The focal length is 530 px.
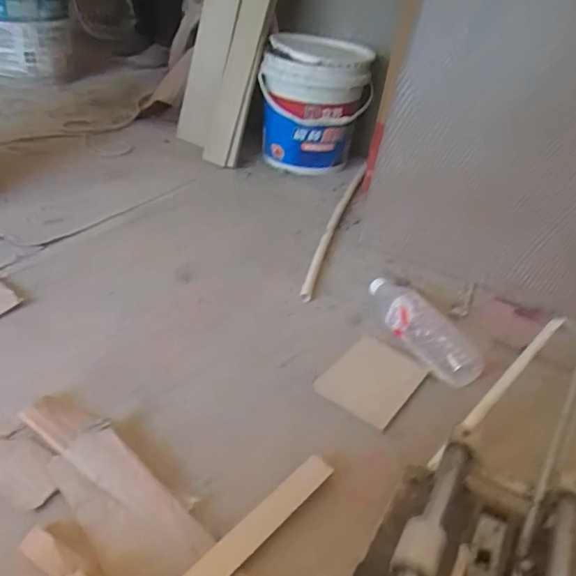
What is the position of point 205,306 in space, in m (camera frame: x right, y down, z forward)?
(-0.130, 0.029, 0.832)

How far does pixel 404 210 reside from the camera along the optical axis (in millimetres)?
1010

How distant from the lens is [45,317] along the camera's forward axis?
30.54 inches

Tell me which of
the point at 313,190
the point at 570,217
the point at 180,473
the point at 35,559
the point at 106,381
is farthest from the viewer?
the point at 313,190

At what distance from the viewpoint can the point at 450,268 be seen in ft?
3.175

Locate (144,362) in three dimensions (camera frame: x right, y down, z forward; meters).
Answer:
(-0.196, 0.101, 0.721)

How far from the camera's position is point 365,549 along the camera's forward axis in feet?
1.674

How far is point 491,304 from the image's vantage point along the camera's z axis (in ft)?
3.040

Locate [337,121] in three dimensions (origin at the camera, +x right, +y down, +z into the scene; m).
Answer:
(0.115, -0.390, 1.237)

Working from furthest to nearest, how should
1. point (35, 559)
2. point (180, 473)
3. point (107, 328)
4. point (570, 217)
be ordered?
point (570, 217)
point (107, 328)
point (180, 473)
point (35, 559)

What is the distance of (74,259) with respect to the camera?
899 millimetres

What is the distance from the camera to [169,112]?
150.7 cm

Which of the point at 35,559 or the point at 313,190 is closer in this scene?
the point at 35,559

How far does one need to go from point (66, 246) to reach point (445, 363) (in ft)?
2.160

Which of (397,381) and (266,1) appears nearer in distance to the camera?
(397,381)

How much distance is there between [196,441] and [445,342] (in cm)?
38.7

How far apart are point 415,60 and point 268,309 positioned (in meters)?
0.485

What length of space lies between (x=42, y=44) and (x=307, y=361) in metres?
1.114

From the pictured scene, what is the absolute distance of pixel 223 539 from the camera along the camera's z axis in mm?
524

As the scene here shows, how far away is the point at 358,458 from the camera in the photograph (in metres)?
0.616

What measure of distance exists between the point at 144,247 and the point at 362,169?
621 millimetres

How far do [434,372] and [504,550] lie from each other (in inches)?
11.77
